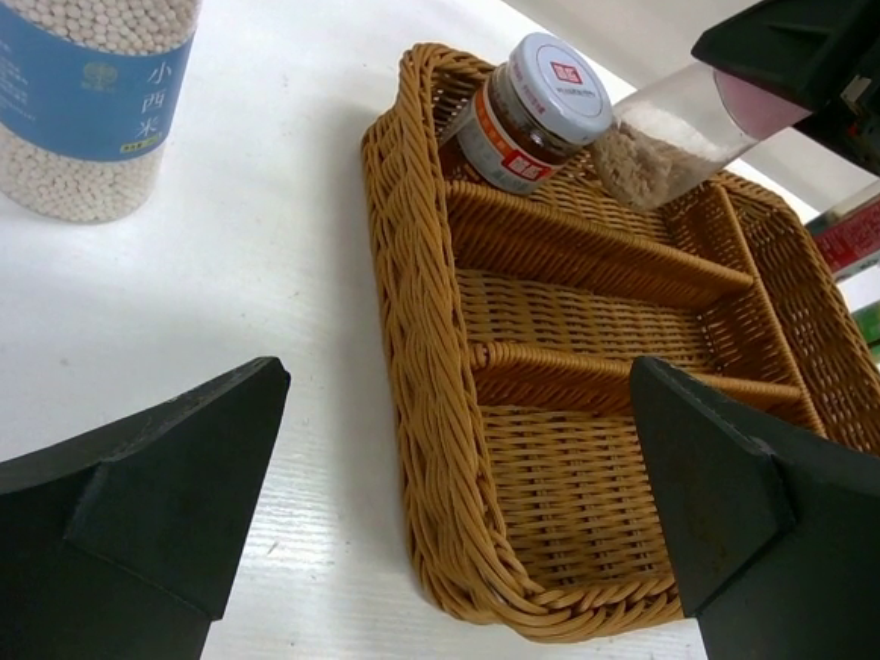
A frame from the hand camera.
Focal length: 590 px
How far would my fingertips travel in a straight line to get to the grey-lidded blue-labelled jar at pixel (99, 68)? 5.5 inches
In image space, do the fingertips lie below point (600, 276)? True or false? true
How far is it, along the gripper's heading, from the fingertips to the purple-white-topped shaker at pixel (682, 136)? 6.6 inches
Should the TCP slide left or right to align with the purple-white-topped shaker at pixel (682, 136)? right
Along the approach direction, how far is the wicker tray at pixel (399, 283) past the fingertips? 4.2 inches
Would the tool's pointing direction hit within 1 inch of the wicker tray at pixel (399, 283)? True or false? false
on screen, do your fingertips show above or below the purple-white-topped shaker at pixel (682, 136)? below
